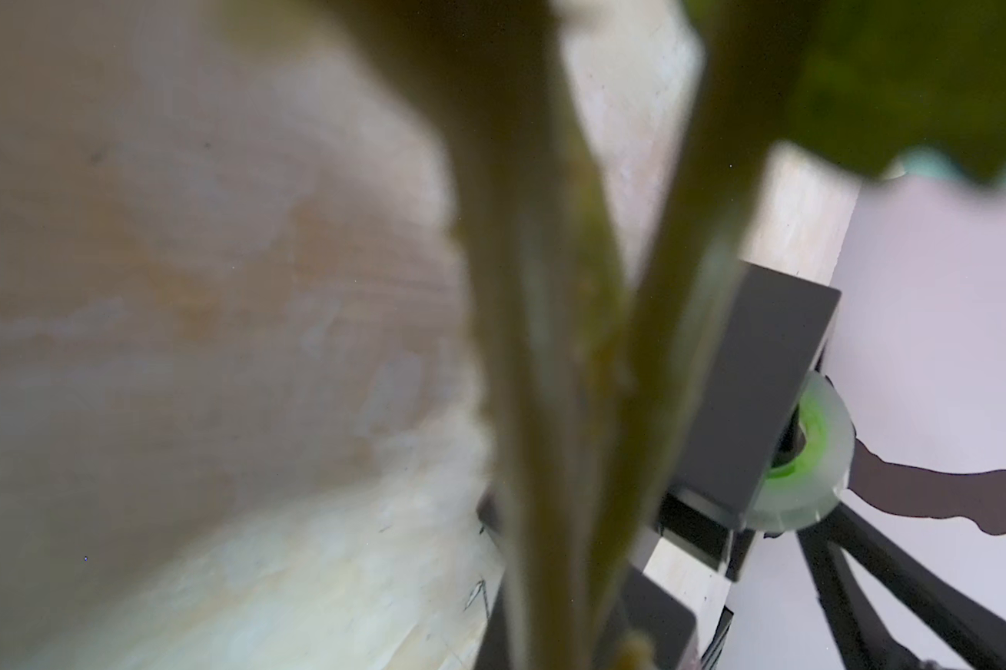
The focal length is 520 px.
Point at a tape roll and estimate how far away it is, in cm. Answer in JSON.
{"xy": [800, 490], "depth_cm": 13.8}
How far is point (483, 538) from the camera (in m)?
0.141
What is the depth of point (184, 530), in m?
0.075
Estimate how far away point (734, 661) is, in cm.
64.9
